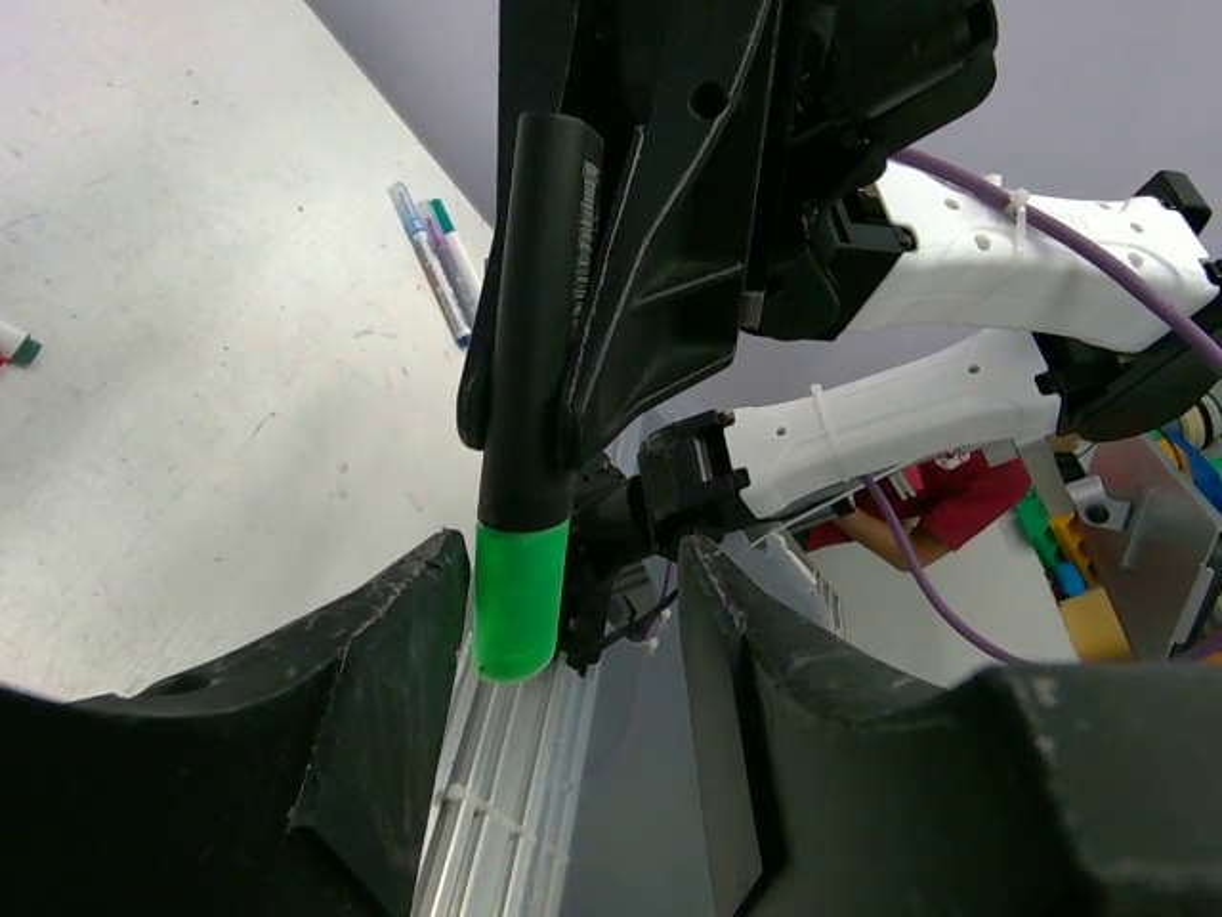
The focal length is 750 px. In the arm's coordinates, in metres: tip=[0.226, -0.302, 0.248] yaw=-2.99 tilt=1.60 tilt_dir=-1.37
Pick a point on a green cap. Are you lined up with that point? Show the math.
Green cap: pixel (520, 564)
Going straight down, the gripper lands at: (40, 792)
Offset right in the picture ≈ -0.011 m, ignoring height (the point only appears right of the landing spot because of the viewpoint)
Offset up in the picture ≈ -0.010 m, ignoring height (the point only appears above the landing spot because of the viewpoint)
Picture right, in the arm's axes = (cos(yaw), sin(yaw)) = (cos(-2.99), sin(-2.99)) = (-0.989, -0.151)
Picture up, in the arm's axes = (-sin(yaw), cos(yaw)) = (0.151, -0.989)
Move = offset right × picture right + offset up × picture up = -0.011 × (-0.989, -0.151) + (-0.010) × (0.151, -0.989) = (0.009, 0.012) m
Target = tip + move = (0.226, -0.302) + (0.009, 0.012) = (0.235, -0.290) m
Distance to move = √(0.009² + 0.012²) = 0.015 m
Lined up (within 0.02 m)? 0.015 < 0.02, so yes
